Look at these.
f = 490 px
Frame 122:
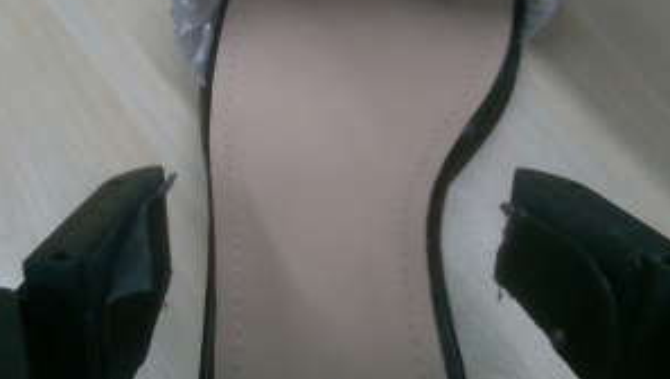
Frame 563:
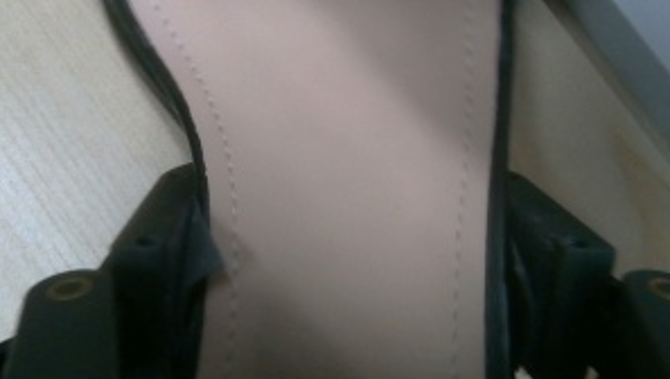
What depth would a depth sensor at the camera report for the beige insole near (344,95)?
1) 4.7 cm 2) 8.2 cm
2) 8.2 cm
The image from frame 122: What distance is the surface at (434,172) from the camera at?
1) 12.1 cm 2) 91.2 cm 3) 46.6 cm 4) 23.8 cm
1) 12.1 cm
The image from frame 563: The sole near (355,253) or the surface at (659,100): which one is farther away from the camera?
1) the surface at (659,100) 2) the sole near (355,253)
1) the surface at (659,100)
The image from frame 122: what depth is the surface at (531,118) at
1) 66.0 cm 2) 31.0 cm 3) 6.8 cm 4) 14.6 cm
4) 14.6 cm
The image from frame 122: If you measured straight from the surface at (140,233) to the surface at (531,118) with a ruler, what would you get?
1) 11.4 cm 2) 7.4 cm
1) 11.4 cm
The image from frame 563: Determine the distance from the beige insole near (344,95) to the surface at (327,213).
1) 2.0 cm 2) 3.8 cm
1) 2.0 cm
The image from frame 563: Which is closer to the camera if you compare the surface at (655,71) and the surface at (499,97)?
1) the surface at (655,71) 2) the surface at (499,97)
2) the surface at (499,97)
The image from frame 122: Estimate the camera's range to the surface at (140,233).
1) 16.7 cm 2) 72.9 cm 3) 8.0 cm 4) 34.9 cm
3) 8.0 cm
